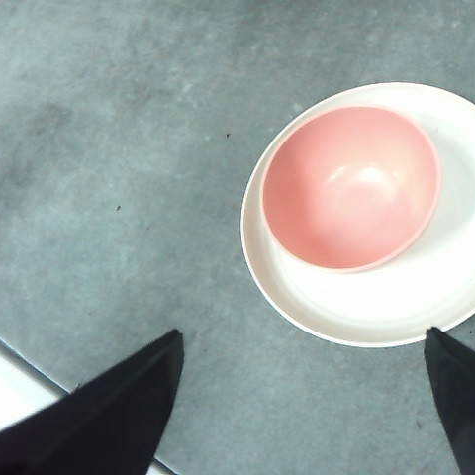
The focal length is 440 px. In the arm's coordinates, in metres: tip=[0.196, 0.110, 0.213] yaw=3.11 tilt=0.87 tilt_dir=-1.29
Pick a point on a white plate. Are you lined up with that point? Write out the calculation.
White plate: pixel (464, 256)
Going straight down, the gripper lands at: (405, 405)
Offset right in the picture ≈ 0.049 m
Offset up in the picture ≈ 0.095 m
Picture right, in the arm's axes = (cos(yaw), sin(yaw)) = (cos(3.11), sin(3.11)) = (-1.000, 0.032)
Picture up, in the arm's axes = (-sin(yaw), cos(yaw)) = (-0.032, -1.000)
Move = offset right * picture right + offset up * picture up = 0.049 * (-1.000, 0.032) + 0.095 * (-0.032, -1.000) = (-0.052, -0.093) m
New position = tip + move = (0.196, 0.110) + (-0.052, -0.093) = (0.144, 0.017) m
Distance to move = sqrt((-0.052)^2 + (-0.093)^2) = 0.107 m
Lined up (within 0.02 m)? 0.107 >= 0.02, so no
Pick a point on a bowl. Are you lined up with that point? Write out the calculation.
Bowl: pixel (351, 182)
Going straight down, the gripper lands at: (405, 405)
Offset right in the picture ≈ -0.026 m
Offset up in the picture ≈ 0.165 m
Picture right, in the arm's axes = (cos(yaw), sin(yaw)) = (cos(3.11), sin(3.11)) = (-1.000, 0.032)
Picture up, in the arm's axes = (-sin(yaw), cos(yaw)) = (-0.032, -1.000)
Move = offset right * picture right + offset up * picture up = -0.026 * (-1.000, 0.032) + 0.165 * (-0.032, -1.000) = (0.021, -0.166) m
New position = tip + move = (0.196, 0.110) + (0.021, -0.166) = (0.217, -0.056) m
Distance to move = sqrt(0.021^2 + (-0.166)^2) = 0.167 m
Lined up (within 0.02 m)? 0.167 >= 0.02, so no
